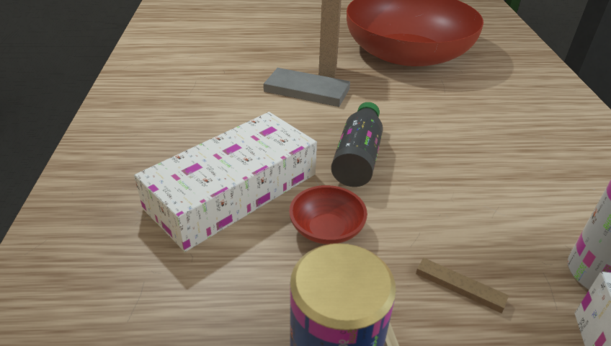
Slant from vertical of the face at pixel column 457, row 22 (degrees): 34°
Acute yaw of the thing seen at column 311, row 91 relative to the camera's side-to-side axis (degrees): 20°
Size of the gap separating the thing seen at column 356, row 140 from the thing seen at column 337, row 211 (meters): 0.032 meters
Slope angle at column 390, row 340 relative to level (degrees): 1°
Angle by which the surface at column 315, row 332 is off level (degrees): 90°
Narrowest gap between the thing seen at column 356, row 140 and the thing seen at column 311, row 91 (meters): 0.051 meters
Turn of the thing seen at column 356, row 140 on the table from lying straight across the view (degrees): 76°
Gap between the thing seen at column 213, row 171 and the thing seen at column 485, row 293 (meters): 0.172 meters
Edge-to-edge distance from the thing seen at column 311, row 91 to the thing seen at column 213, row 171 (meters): 0.121 meters
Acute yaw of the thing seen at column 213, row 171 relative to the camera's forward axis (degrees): 46°
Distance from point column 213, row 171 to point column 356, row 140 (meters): 0.170 meters
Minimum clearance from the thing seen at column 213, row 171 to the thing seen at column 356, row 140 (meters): 0.020 meters
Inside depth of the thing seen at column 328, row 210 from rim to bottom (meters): 0.023 meters
